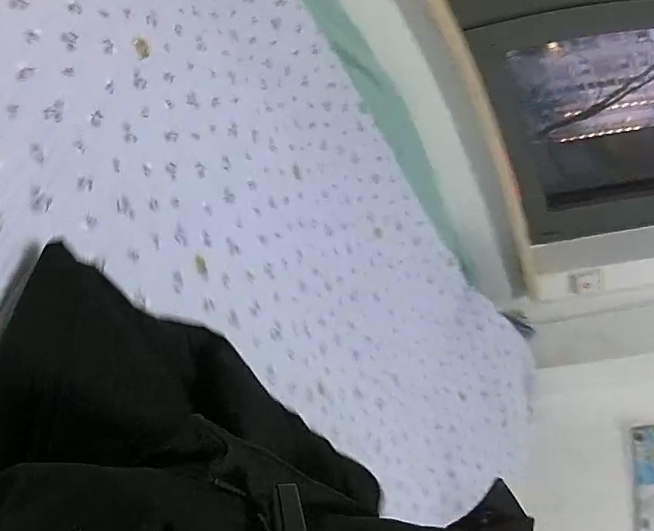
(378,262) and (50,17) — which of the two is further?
(378,262)

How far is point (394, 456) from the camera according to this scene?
638 millimetres

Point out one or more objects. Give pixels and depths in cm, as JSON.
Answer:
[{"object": "floral quilted bedspread", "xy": [28, 119], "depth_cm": 25.0}]

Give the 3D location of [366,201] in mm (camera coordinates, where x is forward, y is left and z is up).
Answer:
(712, -60, 97)

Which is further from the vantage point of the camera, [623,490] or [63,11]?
[623,490]

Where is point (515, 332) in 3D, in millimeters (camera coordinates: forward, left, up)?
(1013, -431, -133)

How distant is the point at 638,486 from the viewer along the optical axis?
2.903ft

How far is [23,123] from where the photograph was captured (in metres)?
0.248

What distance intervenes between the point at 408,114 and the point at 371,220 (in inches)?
11.41

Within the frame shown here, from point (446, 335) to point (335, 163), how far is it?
41.5 centimetres

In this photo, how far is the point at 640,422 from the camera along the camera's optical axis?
0.955m

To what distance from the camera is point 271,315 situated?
1.486 feet

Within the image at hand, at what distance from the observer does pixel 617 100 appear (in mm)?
896

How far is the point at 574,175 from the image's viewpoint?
42.54 inches

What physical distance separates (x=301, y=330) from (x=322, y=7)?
0.519 metres

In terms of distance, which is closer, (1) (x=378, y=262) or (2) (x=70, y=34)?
(2) (x=70, y=34)

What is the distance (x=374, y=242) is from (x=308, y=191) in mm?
175

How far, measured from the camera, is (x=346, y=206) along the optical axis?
25.69 inches
